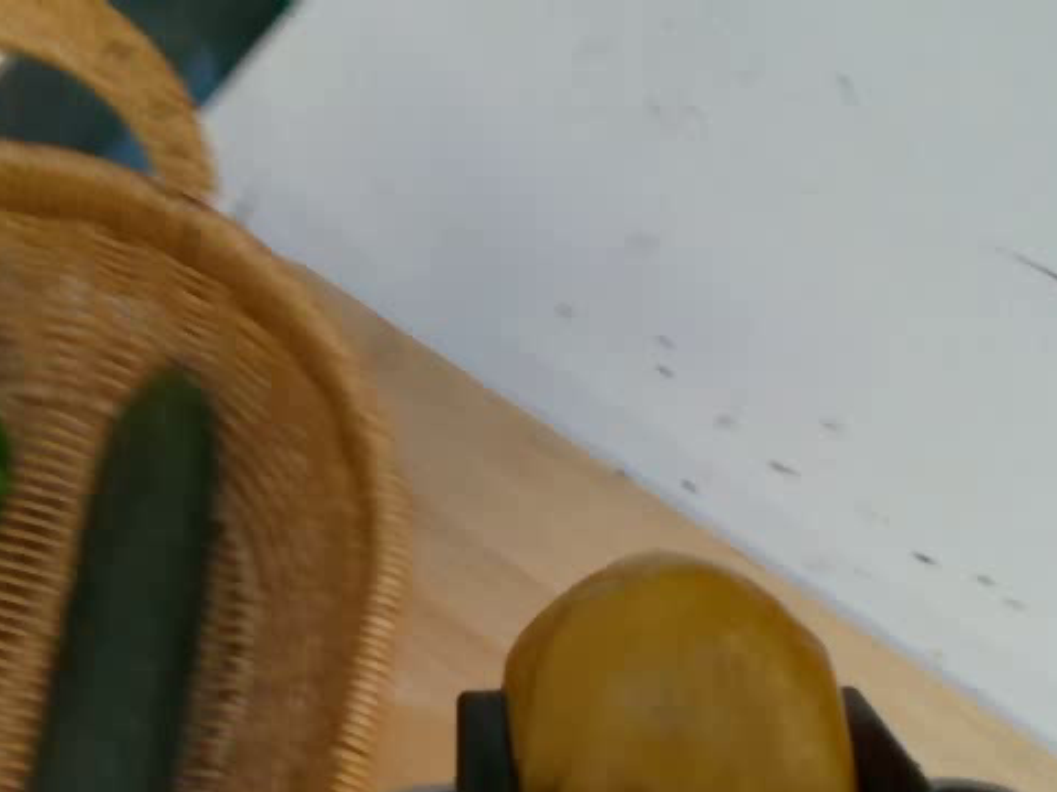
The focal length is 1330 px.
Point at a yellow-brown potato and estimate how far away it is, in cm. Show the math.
Position in the image: (691, 760)
Endpoints: (520, 789), (853, 748)
Apparent span = sqrt((853 - 520)^2 + (789 - 748)^2) = 336 px
Actual span: about 3.8 cm
Distance from the camera = focal length * actual span / apparent span = 1330 * 3.8 / 336 = 15.0 cm
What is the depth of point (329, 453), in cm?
37.8
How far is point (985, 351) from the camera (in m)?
0.45
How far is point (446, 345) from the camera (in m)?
0.46
